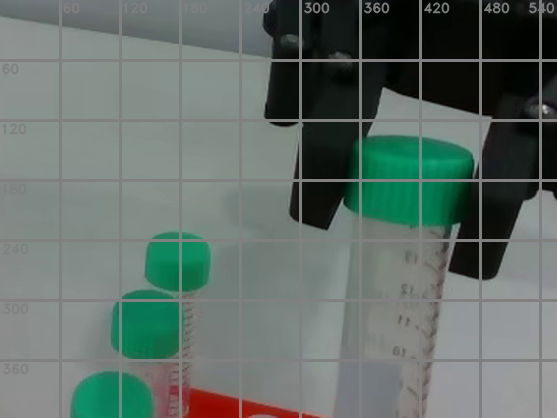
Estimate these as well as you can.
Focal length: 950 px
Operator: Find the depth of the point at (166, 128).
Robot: Its depth is about 0.63 metres.
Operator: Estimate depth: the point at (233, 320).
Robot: Approximately 0.46 metres.
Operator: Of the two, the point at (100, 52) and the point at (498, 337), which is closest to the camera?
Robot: The point at (498, 337) sits closer.
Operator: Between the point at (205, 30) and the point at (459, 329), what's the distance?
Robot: It's about 0.41 metres.
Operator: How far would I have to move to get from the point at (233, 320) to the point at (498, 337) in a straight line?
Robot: My estimate is 0.13 metres.
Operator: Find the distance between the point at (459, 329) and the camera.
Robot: Looks like 0.48 metres.
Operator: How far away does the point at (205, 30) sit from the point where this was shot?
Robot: 0.79 metres, roughly.
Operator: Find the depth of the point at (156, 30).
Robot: 0.80 metres, roughly.
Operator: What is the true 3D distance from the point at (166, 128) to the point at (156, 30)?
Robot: About 0.19 metres, straight-line.
